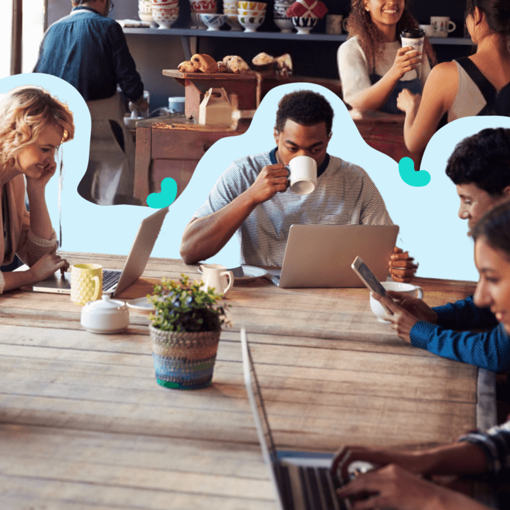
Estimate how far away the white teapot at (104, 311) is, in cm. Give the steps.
Opposite edges: (80, 313), (129, 313)
Actual span ~ 9.9 cm
Apparent span = 129 - 80 = 49 px
Focal length ~ 890 px
Distance from the camera = focal length * actual span / apparent span = 890 * 9.9 / 49 = 179.8 cm
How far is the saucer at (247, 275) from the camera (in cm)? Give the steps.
Opposite edges: (233, 279), (267, 271)
Actual span ~ 9.2 cm
Apparent span = sqrt((267 - 233)**2 + (279 - 271)**2) = 35 px
Distance from the camera = focal length * actual span / apparent span = 890 * 9.2 / 35 = 233.9 cm
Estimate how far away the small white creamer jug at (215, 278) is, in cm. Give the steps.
Opposite edges: (201, 279), (234, 279)
Actual span ~ 8.0 cm
Apparent span = 234 - 201 = 33 px
Distance from the camera = focal length * actual span / apparent span = 890 * 8.0 / 33 = 215.8 cm
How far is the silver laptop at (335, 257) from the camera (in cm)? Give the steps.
Opposite edges: (272, 280), (398, 226)
Actual span ~ 34.2 cm
Apparent span = sqrt((398 - 272)**2 + (280 - 226)**2) = 137 px
Distance from the camera = focal length * actual span / apparent span = 890 * 34.2 / 137 = 222.2 cm
